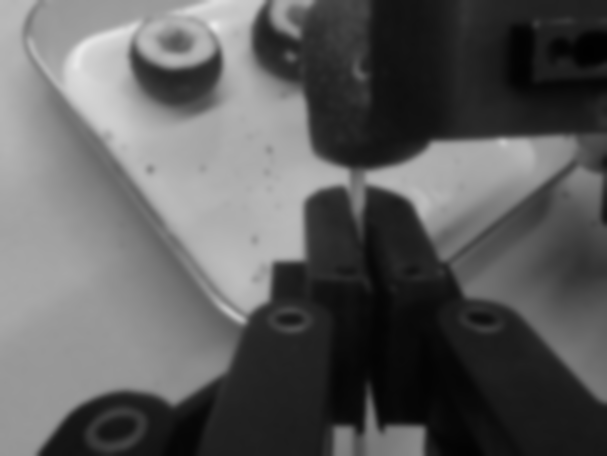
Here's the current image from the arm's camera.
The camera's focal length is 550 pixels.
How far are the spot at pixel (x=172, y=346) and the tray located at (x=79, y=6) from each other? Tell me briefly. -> Best guess: 12.2 cm.
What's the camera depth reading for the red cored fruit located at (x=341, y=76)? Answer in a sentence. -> The depth is 7.9 cm.
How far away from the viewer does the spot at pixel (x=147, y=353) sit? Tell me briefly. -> Estimated at 13.7 cm.
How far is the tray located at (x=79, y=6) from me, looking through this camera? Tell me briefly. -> 18.2 cm, roughly.
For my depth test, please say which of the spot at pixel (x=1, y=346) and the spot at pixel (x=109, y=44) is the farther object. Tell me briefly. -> Farther: the spot at pixel (x=109, y=44)
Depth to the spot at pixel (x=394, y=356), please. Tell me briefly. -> 7.5 cm.
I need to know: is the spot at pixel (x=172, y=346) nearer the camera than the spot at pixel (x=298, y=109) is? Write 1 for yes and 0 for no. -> 1
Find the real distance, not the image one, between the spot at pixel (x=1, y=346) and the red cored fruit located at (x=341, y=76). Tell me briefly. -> About 10.6 cm.
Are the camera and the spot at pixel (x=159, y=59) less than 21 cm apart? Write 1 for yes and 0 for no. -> 1
